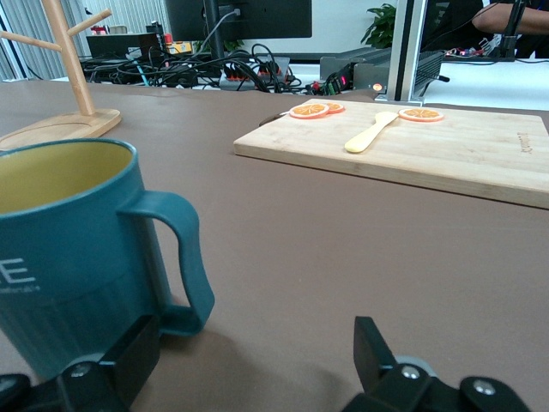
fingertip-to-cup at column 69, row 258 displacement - 2.7 inches left, 1.9 inches up, 1.4 inches back
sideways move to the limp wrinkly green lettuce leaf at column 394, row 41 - limp wrinkly green lettuce leaf not found
